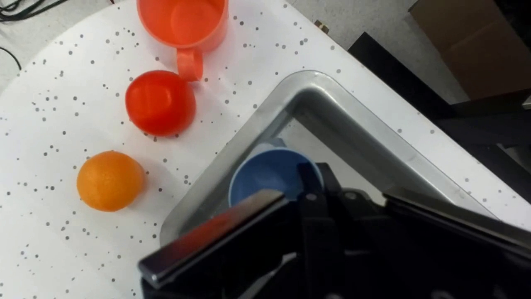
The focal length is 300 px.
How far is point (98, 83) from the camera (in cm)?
23.3
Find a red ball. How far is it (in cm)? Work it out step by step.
Location: (160, 103)
Edges: (125, 103), (196, 103)
Apparent size = 196 - 125 = 71 px
Actual size ≈ 4.5 cm
Depth = focal length · actual size / apparent size = 300 · 4.5 / 71 = 19.0 cm
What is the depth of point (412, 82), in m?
0.746
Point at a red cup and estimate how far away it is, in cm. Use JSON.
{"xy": [182, 20], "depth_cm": 22.4}
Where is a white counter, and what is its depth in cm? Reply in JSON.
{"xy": [49, 232], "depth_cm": 23.7}
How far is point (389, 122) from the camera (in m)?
0.225
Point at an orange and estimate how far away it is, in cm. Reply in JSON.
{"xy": [108, 180], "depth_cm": 20.2}
